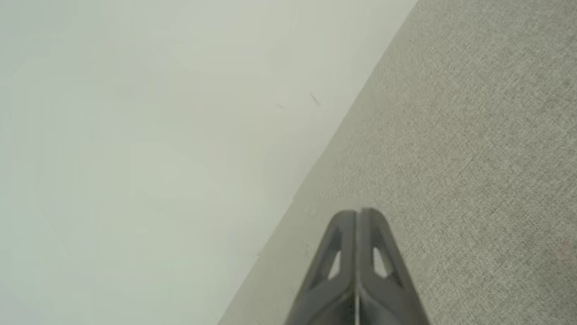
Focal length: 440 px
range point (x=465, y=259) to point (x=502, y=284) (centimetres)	2.8
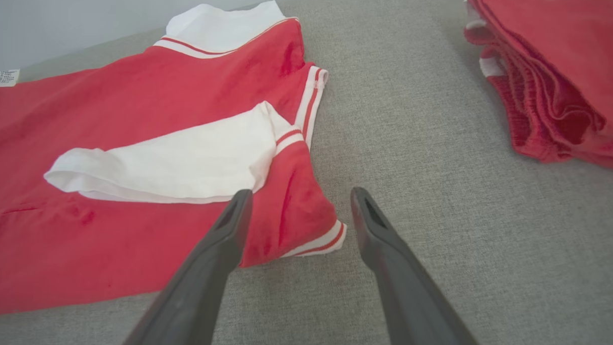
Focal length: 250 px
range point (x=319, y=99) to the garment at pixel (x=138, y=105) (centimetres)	16.4
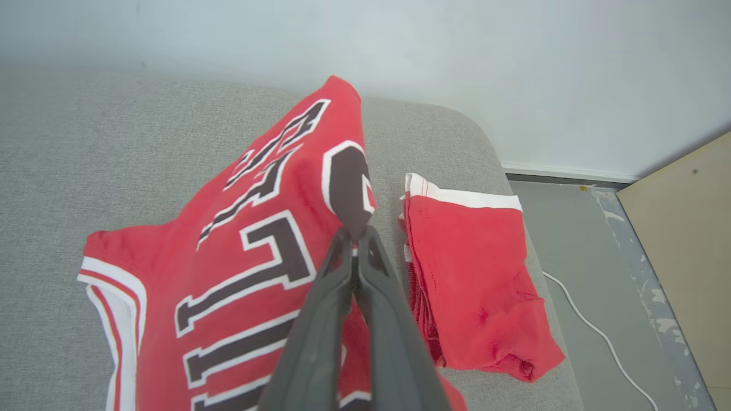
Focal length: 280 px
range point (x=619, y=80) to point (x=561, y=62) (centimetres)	16.5
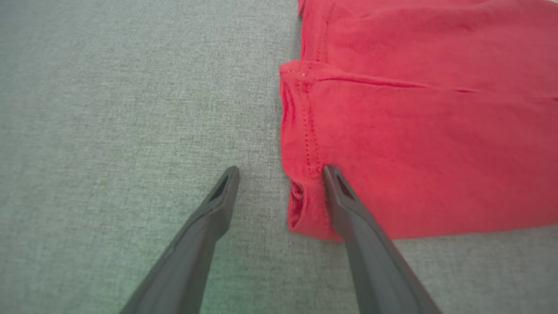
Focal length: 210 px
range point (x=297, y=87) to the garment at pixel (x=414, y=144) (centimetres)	7.2
